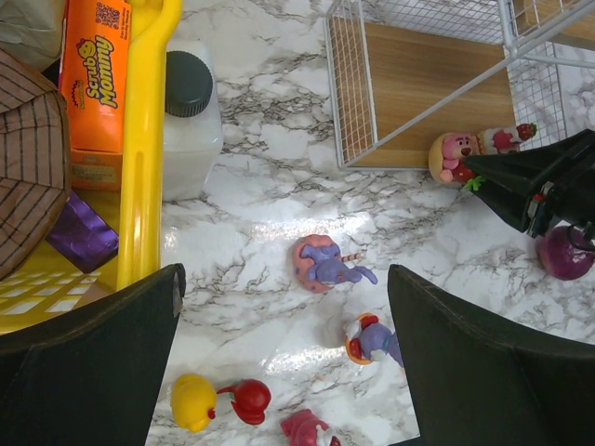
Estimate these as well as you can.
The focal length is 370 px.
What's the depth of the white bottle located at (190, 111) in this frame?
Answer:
~215 mm
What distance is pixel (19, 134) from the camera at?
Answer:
~146 mm
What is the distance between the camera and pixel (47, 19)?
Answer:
~175 mm
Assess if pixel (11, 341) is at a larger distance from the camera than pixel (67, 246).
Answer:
no
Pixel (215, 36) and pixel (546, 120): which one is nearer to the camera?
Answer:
pixel (215, 36)
